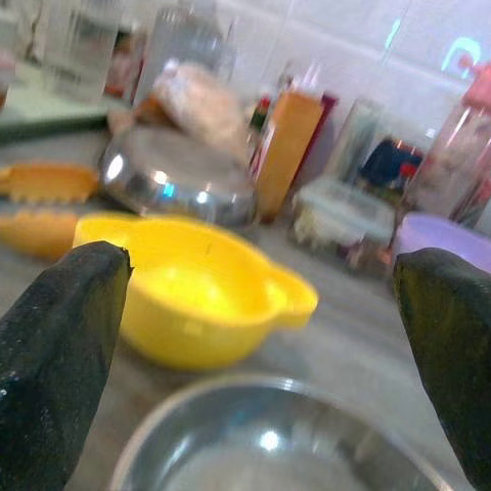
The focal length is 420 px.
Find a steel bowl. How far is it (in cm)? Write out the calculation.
Location: (157, 171)
Edge pixels: (100, 164), (254, 187)
Apparent size = √((254 − 100)² + (187 − 164)²) = 156 px
Physical size ≈ 14.7 cm
Depth = focal length × physical size ÷ apparent size = 420 × 14.7 ÷ 156 = 39.6 cm
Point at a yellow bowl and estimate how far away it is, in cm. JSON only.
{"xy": [206, 297], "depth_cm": 26.7}
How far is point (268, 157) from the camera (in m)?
0.46
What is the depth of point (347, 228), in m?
0.43
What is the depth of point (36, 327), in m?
0.06
